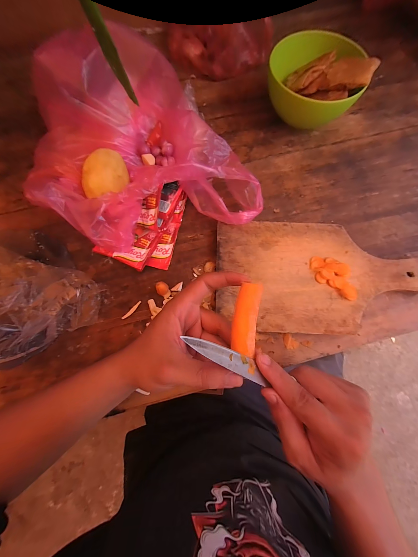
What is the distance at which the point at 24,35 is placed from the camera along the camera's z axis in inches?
15.39

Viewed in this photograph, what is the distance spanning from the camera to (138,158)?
33.9 centimetres

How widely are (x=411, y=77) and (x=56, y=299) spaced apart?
0.726 metres

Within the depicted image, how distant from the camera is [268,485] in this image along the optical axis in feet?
0.845

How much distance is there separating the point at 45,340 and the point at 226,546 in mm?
279

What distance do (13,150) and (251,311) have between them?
0.491m

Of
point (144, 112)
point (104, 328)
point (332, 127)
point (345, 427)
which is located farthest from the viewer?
point (332, 127)

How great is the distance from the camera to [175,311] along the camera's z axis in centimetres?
20.9

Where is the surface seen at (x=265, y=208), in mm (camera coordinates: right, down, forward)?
(92, -115, 346)

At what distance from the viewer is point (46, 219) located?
32.9 cm

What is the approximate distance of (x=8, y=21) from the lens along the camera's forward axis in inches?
14.73

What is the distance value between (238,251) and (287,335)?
13.7cm

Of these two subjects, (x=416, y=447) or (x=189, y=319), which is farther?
(x=416, y=447)

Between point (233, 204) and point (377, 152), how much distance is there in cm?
27.0

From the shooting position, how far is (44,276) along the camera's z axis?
0.288 m

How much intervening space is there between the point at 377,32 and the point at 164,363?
2.323 feet

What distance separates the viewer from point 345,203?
34.9 cm

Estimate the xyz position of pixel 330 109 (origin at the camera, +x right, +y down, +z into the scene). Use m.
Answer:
(0.183, -0.254, 0.319)

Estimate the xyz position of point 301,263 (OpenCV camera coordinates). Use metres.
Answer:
(0.134, -0.022, 0.310)

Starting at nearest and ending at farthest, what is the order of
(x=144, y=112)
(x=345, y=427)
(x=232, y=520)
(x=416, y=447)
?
(x=345, y=427)
(x=232, y=520)
(x=144, y=112)
(x=416, y=447)

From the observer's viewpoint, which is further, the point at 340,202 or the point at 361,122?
the point at 361,122

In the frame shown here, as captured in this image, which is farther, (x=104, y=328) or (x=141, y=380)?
(x=104, y=328)

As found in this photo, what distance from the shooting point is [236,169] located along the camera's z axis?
0.300m
